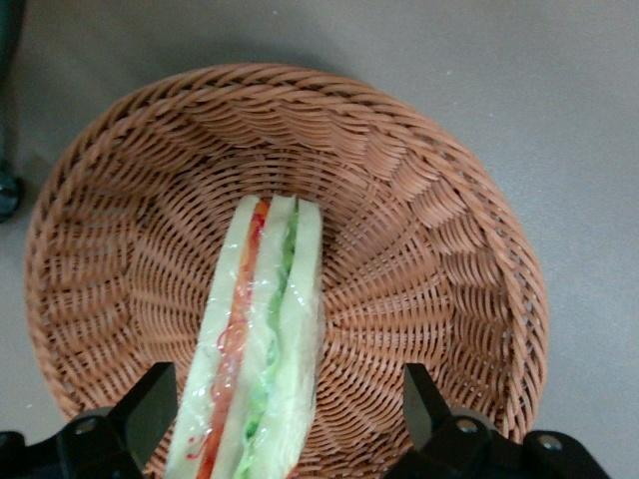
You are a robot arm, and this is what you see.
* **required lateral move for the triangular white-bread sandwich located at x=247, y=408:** left
